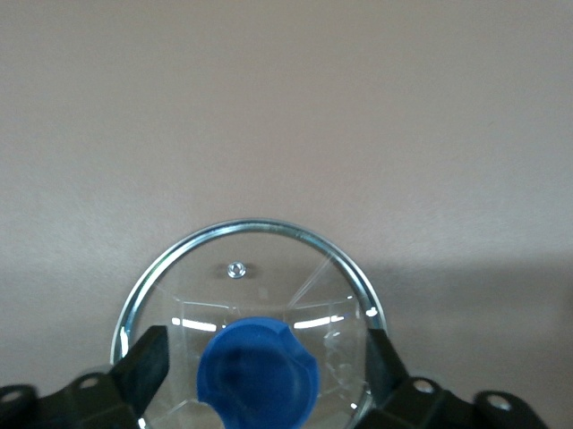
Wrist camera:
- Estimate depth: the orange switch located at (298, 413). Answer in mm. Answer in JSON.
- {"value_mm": null}
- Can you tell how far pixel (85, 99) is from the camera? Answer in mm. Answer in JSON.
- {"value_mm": 237}
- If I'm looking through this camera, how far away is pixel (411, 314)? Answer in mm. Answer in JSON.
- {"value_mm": 244}
